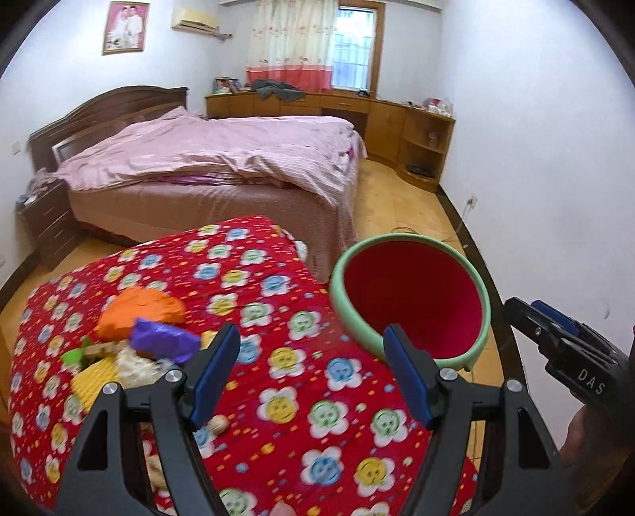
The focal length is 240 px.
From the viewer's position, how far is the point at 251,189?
82.8 cm

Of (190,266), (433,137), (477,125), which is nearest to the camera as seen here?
(190,266)

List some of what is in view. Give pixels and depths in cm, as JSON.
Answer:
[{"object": "red flowered quilt", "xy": [285, 357], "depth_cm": 24.0}, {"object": "orange wrapper", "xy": [139, 312], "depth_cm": 23.4}, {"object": "crumpled purple wrapper", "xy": [164, 339], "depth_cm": 20.2}]

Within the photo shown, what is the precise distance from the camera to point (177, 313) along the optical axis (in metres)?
0.25

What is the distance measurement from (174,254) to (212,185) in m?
0.59

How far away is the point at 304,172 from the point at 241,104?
2.83 meters

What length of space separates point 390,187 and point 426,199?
362 mm

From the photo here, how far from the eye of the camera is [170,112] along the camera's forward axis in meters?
1.96

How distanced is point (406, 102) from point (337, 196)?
283.9 cm

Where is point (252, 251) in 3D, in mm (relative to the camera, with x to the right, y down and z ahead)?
(-97, -17, 374)

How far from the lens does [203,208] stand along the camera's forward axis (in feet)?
2.82

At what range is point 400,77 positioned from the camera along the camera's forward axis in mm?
2371

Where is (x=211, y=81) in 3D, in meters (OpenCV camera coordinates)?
(-1.523, -2.680, 2.636)

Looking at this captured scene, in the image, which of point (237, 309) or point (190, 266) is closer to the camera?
point (237, 309)

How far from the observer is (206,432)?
16.7 cm

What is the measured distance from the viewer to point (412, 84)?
2.37 meters

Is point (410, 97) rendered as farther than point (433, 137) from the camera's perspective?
Yes

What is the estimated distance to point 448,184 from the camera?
73.55 inches
